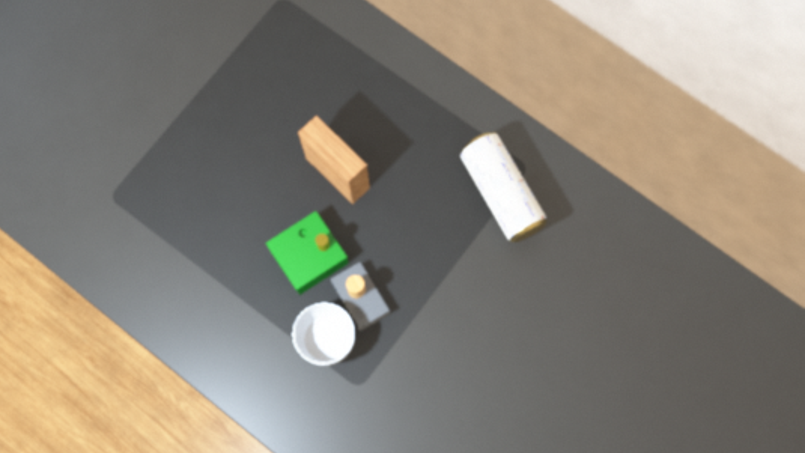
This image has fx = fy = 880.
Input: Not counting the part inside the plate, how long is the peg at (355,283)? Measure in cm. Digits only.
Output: 3.5
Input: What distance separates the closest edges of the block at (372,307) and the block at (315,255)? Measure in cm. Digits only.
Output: 0.8
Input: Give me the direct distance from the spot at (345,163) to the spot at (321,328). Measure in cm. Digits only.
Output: 20.5
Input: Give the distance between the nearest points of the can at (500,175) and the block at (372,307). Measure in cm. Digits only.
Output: 17.2
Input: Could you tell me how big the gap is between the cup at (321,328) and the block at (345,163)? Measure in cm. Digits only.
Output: 14.3
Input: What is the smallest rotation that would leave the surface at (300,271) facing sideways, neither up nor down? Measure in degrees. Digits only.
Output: 90
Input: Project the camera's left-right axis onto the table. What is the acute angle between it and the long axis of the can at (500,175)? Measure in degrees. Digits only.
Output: 62
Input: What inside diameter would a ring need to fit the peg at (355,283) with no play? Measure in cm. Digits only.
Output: 2.1
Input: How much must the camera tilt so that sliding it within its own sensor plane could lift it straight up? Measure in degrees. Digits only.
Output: 74
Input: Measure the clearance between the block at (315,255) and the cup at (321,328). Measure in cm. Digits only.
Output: 3.1
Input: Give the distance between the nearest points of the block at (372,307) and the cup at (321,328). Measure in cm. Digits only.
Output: 0.8
